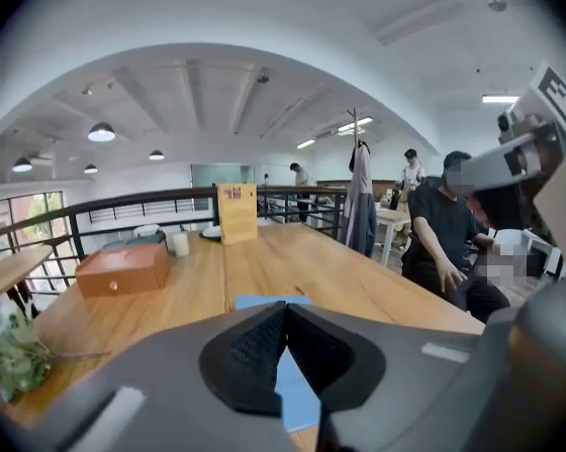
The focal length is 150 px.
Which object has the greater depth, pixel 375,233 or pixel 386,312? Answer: I'd go with pixel 375,233.
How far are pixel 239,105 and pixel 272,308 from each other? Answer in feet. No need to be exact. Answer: Approximately 17 feet.
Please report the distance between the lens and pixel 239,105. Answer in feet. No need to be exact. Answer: About 12 feet from the camera.
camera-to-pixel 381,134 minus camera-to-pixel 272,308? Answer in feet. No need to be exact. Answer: That's about 14 feet.
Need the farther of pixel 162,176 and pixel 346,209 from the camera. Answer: Probably pixel 162,176.
